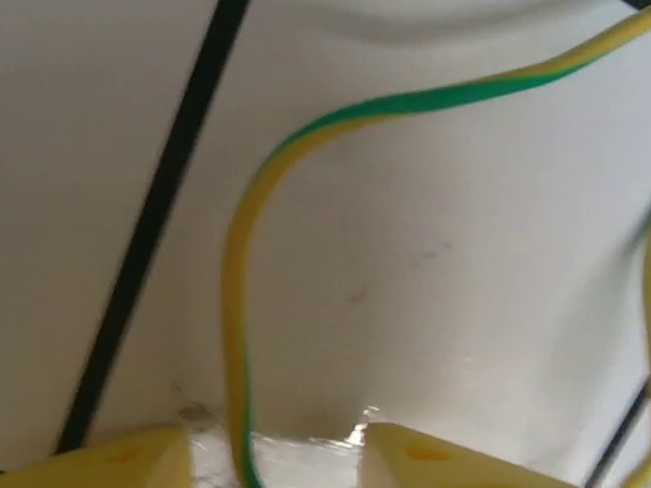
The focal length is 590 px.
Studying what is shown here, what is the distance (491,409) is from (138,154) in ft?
0.248

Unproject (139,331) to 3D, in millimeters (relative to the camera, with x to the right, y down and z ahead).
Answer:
(-26, 12, 82)

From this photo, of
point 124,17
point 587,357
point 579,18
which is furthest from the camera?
point 587,357

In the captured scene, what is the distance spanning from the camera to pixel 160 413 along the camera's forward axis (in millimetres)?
87

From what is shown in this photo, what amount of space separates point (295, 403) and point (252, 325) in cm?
1.6

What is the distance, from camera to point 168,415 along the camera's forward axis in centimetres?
8.8

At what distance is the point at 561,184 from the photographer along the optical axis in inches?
3.87

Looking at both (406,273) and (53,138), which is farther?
(406,273)

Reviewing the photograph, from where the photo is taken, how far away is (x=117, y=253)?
0.077 meters

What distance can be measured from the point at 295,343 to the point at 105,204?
0.035 metres

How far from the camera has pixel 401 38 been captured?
0.081 meters

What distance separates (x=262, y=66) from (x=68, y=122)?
0.084 ft

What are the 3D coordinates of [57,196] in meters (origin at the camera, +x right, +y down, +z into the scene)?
(-0.034, -0.006, 0.072)

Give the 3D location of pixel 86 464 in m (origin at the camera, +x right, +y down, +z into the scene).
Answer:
(-0.031, 0.029, 0.074)

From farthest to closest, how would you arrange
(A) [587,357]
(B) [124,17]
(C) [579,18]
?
1. (A) [587,357]
2. (C) [579,18]
3. (B) [124,17]

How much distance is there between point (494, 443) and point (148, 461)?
65 mm

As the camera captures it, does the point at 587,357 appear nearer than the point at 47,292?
No

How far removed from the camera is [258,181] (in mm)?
81

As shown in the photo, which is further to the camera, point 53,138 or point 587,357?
point 587,357

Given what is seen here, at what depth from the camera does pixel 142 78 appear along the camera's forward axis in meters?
0.072

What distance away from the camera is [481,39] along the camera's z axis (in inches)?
3.37

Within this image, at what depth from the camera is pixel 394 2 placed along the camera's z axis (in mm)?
80
